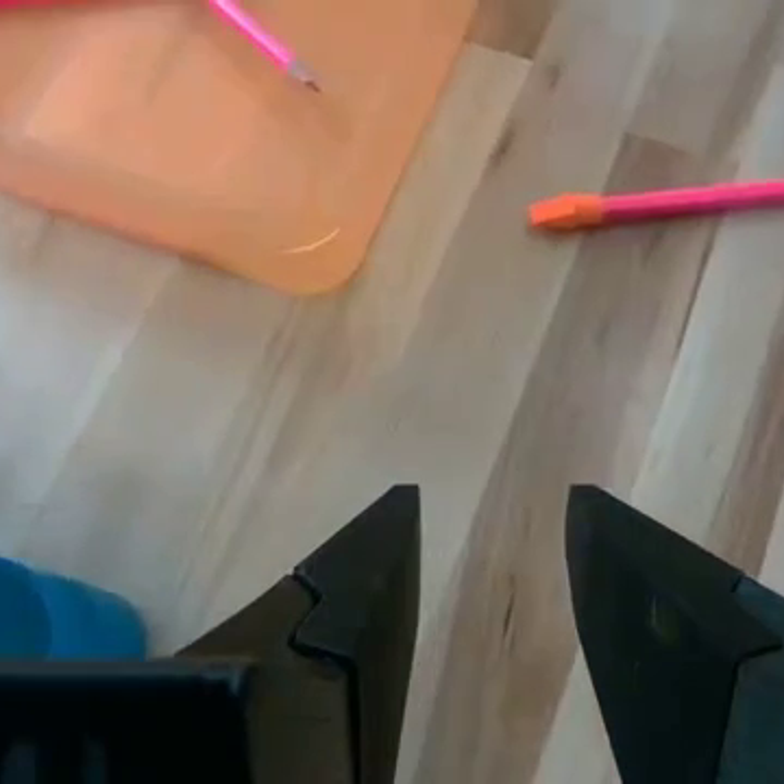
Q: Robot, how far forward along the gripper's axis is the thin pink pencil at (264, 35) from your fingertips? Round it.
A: about 0.22 m
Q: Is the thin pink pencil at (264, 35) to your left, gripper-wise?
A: yes
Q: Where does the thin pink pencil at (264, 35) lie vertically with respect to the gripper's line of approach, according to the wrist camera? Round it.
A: up by 0.10 m
